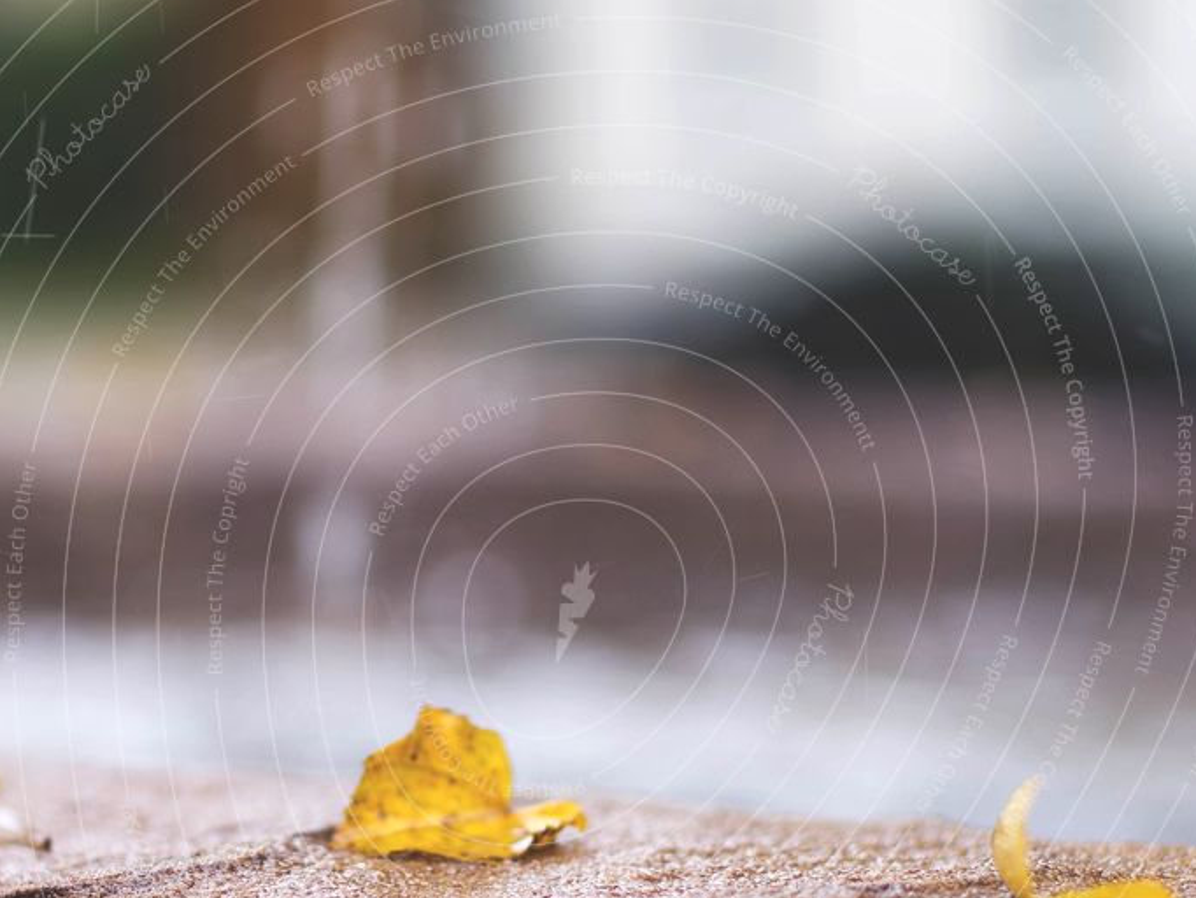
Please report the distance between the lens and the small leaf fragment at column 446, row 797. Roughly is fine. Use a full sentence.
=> In camera coordinates, the small leaf fragment at column 446, row 797 has a depth of 0.35 meters.
